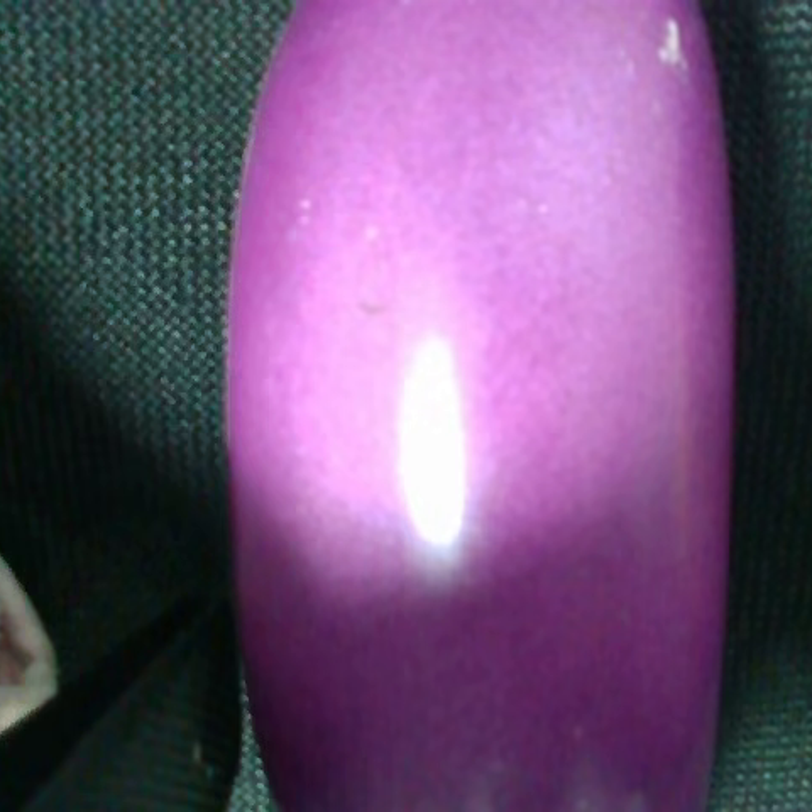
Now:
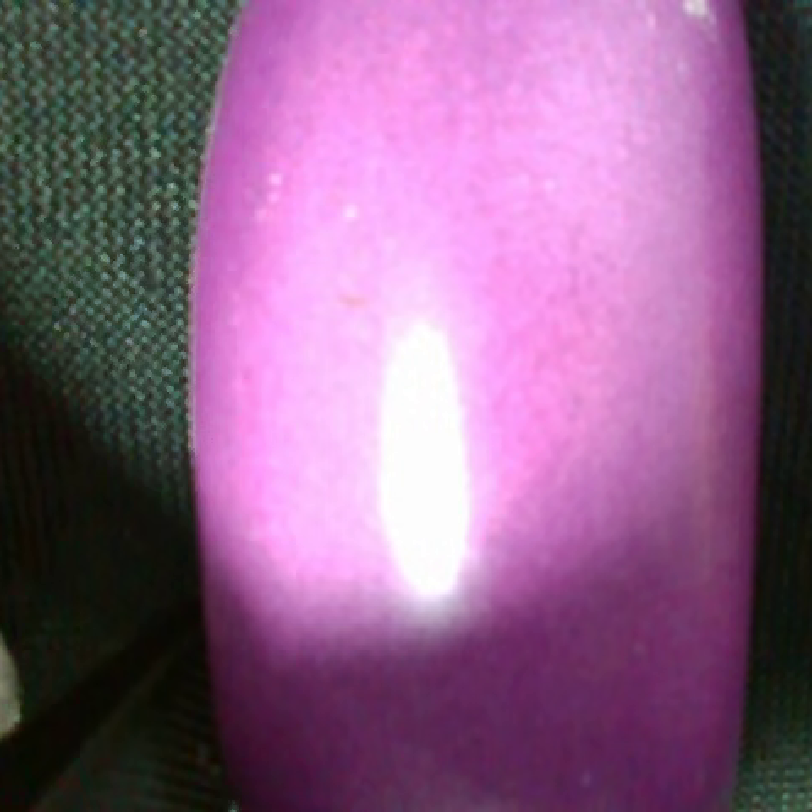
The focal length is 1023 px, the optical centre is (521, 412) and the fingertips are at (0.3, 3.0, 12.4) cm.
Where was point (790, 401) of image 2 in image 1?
[766, 404]
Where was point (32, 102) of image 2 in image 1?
[76, 133]
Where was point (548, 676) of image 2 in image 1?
[543, 640]
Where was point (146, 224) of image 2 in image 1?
[178, 243]
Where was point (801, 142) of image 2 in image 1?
[771, 169]
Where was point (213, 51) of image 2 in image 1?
[241, 87]
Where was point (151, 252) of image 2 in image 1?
[183, 269]
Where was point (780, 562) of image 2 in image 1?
[760, 554]
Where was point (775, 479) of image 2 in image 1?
[754, 476]
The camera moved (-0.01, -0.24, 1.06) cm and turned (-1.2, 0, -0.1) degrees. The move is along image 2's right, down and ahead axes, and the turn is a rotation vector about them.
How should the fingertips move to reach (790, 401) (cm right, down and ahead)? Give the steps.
Same point in image 1: (766, 404)
Lens distortion: small
Without the rotation = (766, 404) rotated by (1.2, 0, 0.1) degrees = (766, 383)
Disparity in x = 766 - 790 = -24 px
Pixels from centre = 766 - 521 = 245 px
Depth = (focal length * move right - pixels from centre * move ahead) / disparity = (1023 * (-0.01) - 245 * 1.06) / (-24) = (-10.23 - 259.7) / (-24) = -269.93 / (-24) = 11.2 cm
Right of the camera = (x - centre x) * depth / focal length = (790 - 521) * 11.2 / 1023 = 2.9 cm
Down from the camera = (y - centre y) * depth / focal length = (401 - 412) * 11.2 / 1023 = -0.1 cm
Offset = (right, down, depth) - fingertips = (2.9, -0.1, 11.2) - (0.3, 3.0, 12.4) = (2.6, -3.1, -1.2) cm
Would the fingertips close on that exact spot? no
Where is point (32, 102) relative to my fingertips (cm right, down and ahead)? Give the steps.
Same point in image 1: (76, 133)
Lens distortion: small
Without the rotation = (76, 133) rotated by (1.2, 0, 0.1) degrees = (74, 109)
Disparity in x = 74 - 32 = 42 px
Pixels from centre = 74 - 521 = -447 px
Depth = (focal length * move right - pixels from centre * move ahead) / disparity = (1023 * (-0.01) - (-447) * 1.06) / 42 = (-10.23 - (-473.82)) / 42 = 463.59 / 42 = 11.0 cm
Right of the camera = (x - centre x) * depth / focal length = (32 - 521) * 11.0 / 1023 = -5.3 cm
Down from the camera = (y - centre y) * depth / focal length = (102 - 412) * 11.0 / 1023 = -3.3 cm
Offset = (right, down, depth) - fingertips = (-5.3, -3.3, 11.0) - (0.3, 3.0, 12.4) = (-5.6, -6.3, -1.4) cm
Would the fingertips close on that exact spot? no
